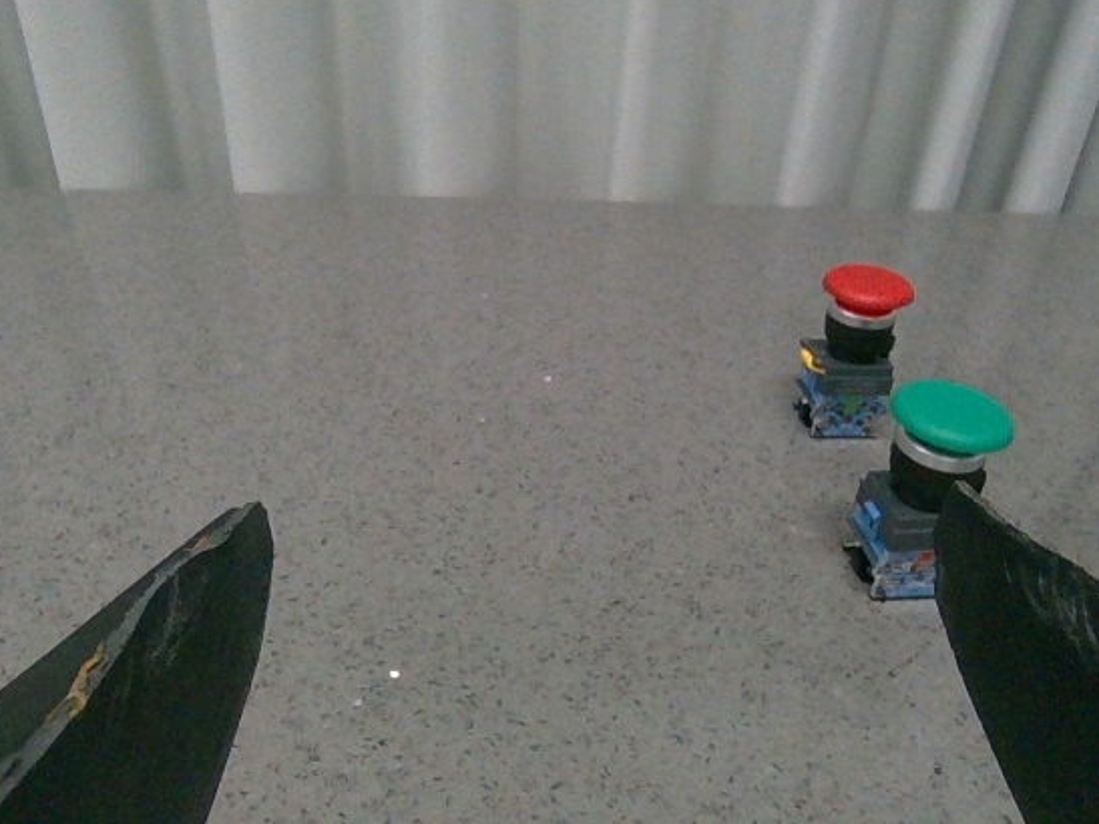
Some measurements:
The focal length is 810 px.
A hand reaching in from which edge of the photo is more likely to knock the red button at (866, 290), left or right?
right
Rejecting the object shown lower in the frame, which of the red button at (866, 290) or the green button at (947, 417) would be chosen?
the red button
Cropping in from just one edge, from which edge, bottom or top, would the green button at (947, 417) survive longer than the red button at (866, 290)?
top
